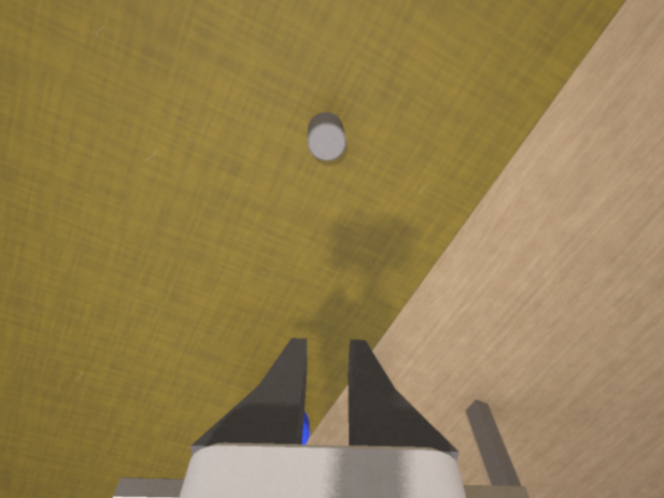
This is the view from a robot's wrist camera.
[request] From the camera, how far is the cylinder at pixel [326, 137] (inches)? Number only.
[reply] 14.5
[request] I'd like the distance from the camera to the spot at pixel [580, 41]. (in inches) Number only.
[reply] 14.6
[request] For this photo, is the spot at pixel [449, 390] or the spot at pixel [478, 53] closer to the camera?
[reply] spot at pixel [478, 53]
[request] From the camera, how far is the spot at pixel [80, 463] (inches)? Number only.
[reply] 24.0
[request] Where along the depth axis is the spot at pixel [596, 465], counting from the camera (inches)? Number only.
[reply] 82.2
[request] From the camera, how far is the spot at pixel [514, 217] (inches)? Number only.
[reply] 55.8
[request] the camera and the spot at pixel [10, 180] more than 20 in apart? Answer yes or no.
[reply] no
